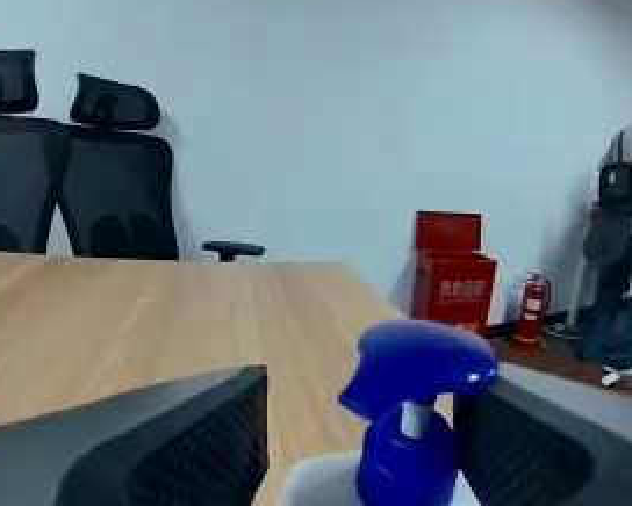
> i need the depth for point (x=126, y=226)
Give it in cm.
~97.5 cm
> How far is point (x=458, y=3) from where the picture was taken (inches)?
~47.5 in
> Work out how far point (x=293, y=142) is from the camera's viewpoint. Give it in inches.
~49.6 in
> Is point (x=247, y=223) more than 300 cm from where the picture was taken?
no
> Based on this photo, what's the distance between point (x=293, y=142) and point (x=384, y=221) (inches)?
~19.5 in
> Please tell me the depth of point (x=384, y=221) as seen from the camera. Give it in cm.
~143.5 cm
